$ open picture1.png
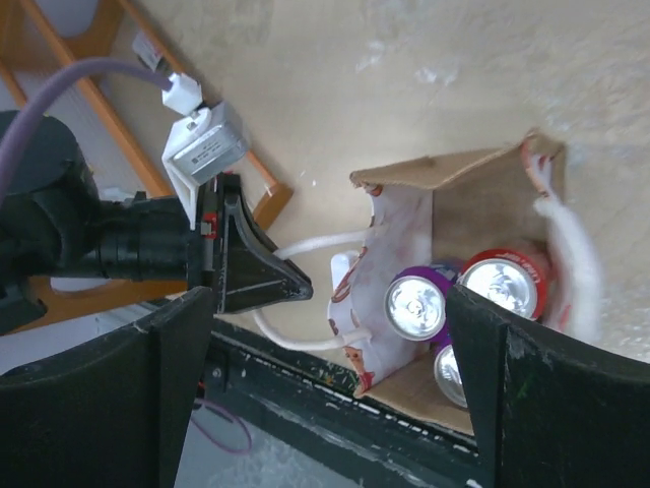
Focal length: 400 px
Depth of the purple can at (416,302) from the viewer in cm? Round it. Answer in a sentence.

In camera coordinates, the purple can at (416,302) has a depth of 33 centimetres.

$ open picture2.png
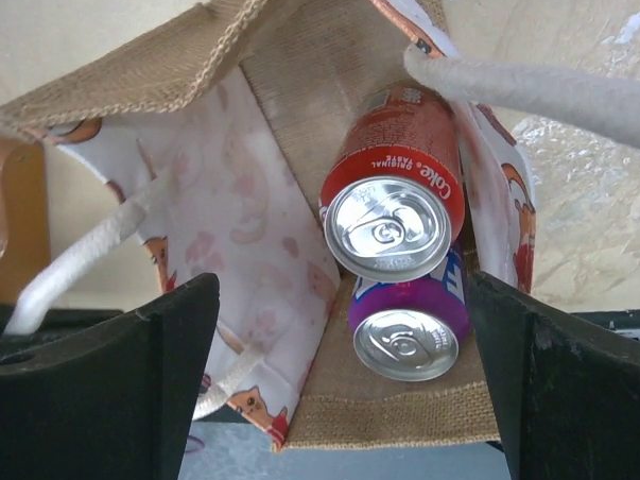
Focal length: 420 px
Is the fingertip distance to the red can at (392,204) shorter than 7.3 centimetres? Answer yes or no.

Yes.

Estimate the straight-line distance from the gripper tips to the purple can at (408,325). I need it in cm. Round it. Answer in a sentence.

The distance from the fingertips to the purple can at (408,325) is 7 centimetres.

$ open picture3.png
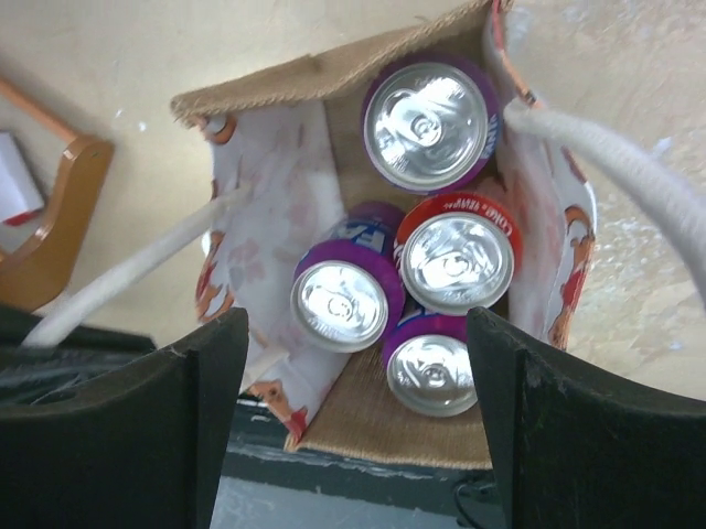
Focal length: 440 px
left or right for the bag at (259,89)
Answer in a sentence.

Relative to the end effector, the bag at (259,89) falls on the left.

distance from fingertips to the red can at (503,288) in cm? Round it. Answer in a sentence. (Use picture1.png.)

The distance from the fingertips to the red can at (503,288) is 19 centimetres.

